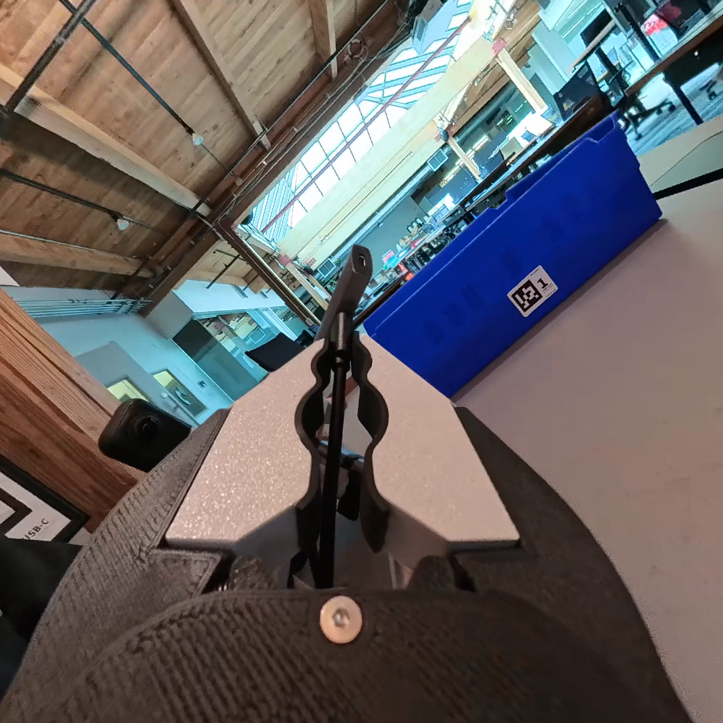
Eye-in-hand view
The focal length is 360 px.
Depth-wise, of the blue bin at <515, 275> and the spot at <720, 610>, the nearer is the spot at <720, 610>.
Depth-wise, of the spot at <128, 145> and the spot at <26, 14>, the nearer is the spot at <26, 14>.
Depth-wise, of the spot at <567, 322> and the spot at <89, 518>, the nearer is the spot at <567, 322>.
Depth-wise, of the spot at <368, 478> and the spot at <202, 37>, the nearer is the spot at <368, 478>.
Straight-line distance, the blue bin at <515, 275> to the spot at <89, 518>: 88 cm.
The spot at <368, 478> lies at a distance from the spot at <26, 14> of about 356 cm.
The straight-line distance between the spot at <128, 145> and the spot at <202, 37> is 127 cm.
